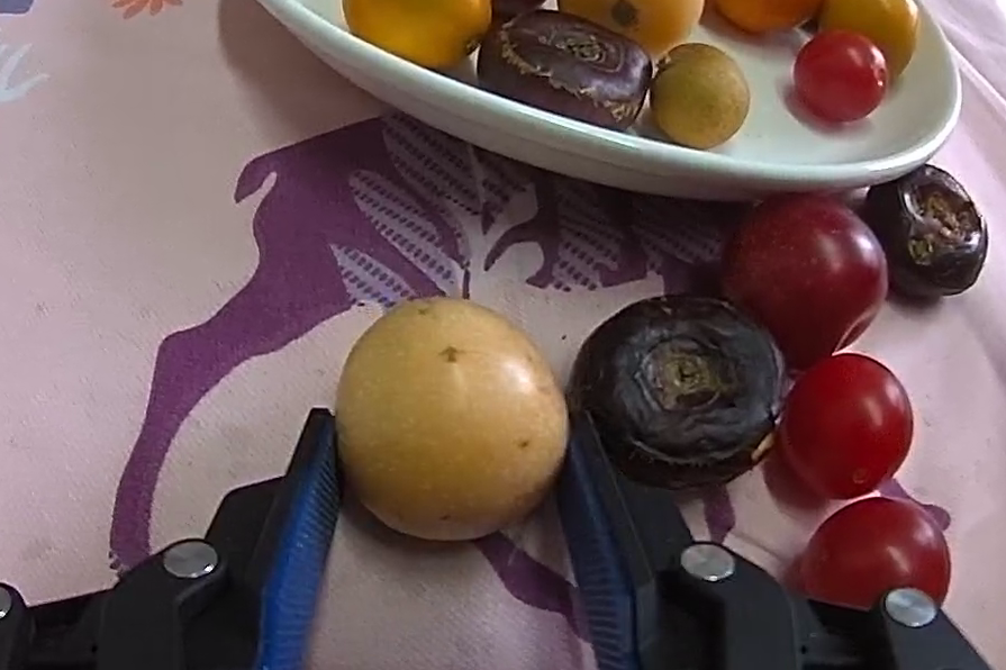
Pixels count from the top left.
The width of the yellow round fruit at x=453, y=416 is 4 cm.
When the dark fruit at x=678, y=381 and the yellow round fruit at x=453, y=416 are compared by distance to the camera, the closer is the yellow round fruit.
The distance of the dark fruit at x=678, y=381 from the cloth at x=3, y=244 is about 16 cm.
The depth of the cloth at x=3, y=244 is 15 cm.
